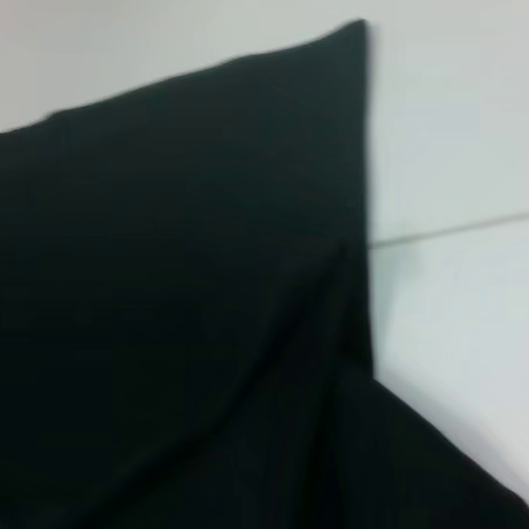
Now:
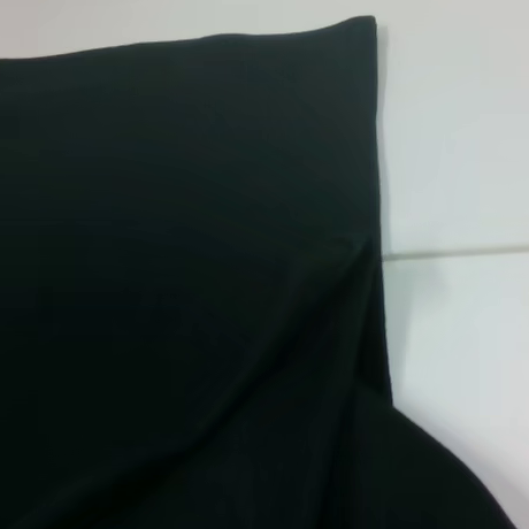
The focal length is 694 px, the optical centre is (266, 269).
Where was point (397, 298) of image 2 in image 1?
[383, 281]
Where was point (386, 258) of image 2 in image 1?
[373, 246]
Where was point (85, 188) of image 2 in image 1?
[134, 217]
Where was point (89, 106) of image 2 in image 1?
[132, 143]
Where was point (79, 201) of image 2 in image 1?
[131, 229]
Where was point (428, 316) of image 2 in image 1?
[408, 294]
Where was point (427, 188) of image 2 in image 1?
[409, 178]
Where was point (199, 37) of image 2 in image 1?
[218, 62]
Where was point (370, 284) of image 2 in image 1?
[359, 272]
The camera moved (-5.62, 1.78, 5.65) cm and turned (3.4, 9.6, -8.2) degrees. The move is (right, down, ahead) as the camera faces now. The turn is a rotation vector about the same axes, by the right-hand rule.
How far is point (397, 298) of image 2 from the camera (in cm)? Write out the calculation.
In image 1: (383, 281)
Lens distortion: small
With the camera's turn undone = (383, 281) rotated by (-3.4, -9.6, 8.2) degrees = (260, 330)
Shift in x = 260 − 397 = -137 px
Pixels from centre = 260 − 266 = -6 px
Depth = (focal length × move right − pixels from centre × move ahead) / shift = (694 × (-5.62) − (-6) × 5.65) / (-137) = (-3900.28 − (-33.9)) / (-137) = -3866.38 / (-137) = 28.2 cm
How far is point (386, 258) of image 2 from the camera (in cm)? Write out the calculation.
In image 1: (373, 246)
Lens distortion: small
With the camera's turn undone = (373, 246) rotated by (-3.4, -9.6, 8.2) degrees = (255, 294)
Shift in x = 255 − 386 = -131 px
Pixels from centre = 255 − 266 = -11 px
Depth = (focal length × move right − pixels from centre × move ahead) / shift = (694 × (-5.62) − (-11) × 5.65) / (-131) = (-3900.28 − (-62.15)) / (-131) = -3838.13 / (-131) = 29.3 cm
